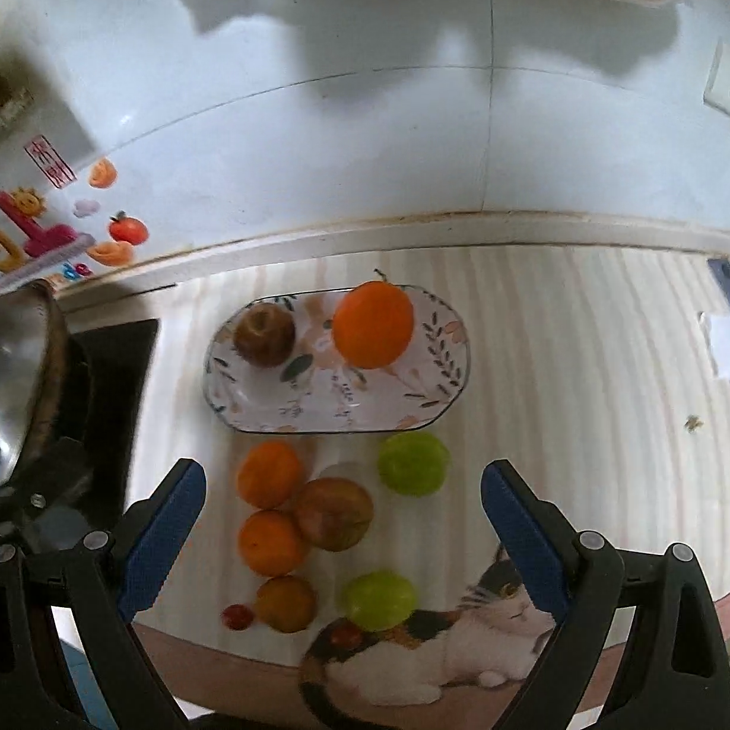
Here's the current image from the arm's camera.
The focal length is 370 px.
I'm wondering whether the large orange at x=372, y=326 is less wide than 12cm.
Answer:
yes
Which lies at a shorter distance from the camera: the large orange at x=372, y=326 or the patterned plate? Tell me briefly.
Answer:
The large orange.
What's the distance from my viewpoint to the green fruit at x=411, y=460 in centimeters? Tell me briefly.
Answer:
About 29.2cm.
